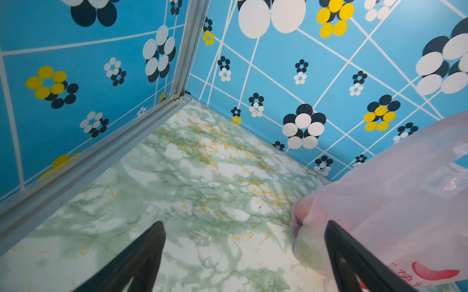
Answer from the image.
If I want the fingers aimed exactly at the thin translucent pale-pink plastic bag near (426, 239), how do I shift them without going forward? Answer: Right 21.7 cm, down 10.3 cm.
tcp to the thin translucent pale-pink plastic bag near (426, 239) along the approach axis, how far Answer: Roughly 5.7 cm.
